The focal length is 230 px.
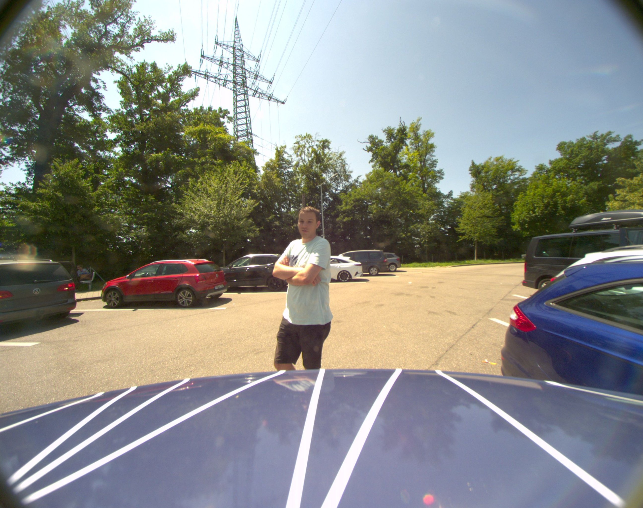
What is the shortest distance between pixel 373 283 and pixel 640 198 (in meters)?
17.7

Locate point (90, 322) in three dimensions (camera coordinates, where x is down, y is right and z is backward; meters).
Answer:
(1.79, -6.31, -6.15)

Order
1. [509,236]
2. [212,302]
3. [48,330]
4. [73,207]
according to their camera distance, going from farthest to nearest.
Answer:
[509,236]
[73,207]
[212,302]
[48,330]

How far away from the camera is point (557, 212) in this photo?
2328 cm

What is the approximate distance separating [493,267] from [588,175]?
49.2 m

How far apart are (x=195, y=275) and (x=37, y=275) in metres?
3.50

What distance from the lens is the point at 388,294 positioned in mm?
8802

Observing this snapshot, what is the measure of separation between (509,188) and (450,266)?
2892 centimetres

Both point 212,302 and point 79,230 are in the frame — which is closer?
point 212,302

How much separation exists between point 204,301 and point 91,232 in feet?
36.2

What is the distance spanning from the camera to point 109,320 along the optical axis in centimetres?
627

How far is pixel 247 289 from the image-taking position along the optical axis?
9602mm

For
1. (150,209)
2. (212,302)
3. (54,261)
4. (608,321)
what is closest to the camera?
(608,321)

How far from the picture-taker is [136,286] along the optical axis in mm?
6980

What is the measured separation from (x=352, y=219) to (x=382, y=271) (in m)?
13.1

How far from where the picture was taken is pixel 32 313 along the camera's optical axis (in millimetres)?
5091

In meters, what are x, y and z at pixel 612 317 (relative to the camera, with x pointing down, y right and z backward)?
(0.35, 1.67, -1.30)

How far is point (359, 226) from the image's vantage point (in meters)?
27.2

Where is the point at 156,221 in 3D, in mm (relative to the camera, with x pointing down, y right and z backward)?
(-3064, -14662, -19908)

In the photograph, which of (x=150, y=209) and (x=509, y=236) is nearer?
(x=150, y=209)

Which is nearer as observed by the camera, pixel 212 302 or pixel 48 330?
pixel 48 330

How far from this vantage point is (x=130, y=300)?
695cm

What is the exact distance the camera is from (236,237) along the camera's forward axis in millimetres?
16305
